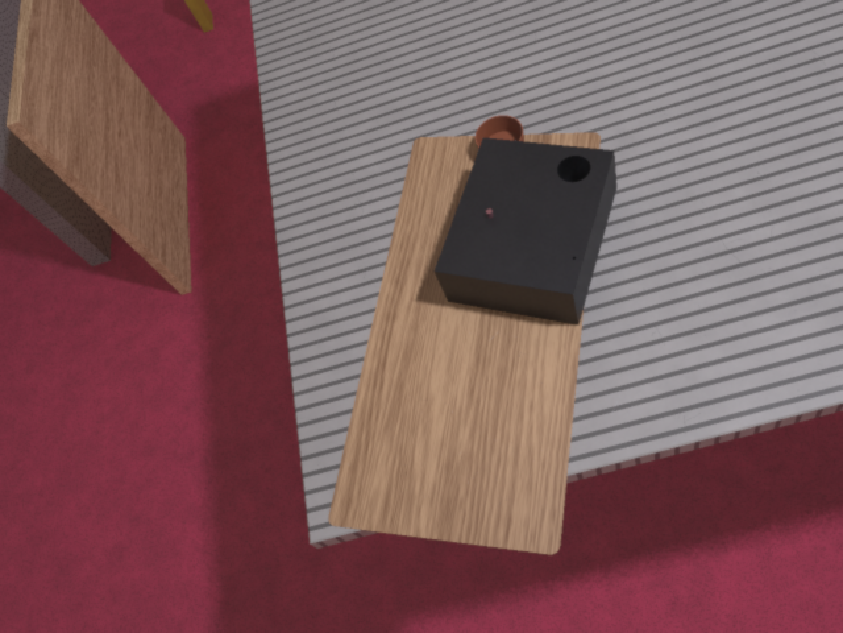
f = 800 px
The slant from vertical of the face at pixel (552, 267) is 90°.
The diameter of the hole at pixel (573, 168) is 4.1 centimetres.
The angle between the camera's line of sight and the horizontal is 58°.
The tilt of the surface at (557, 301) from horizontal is 90°.
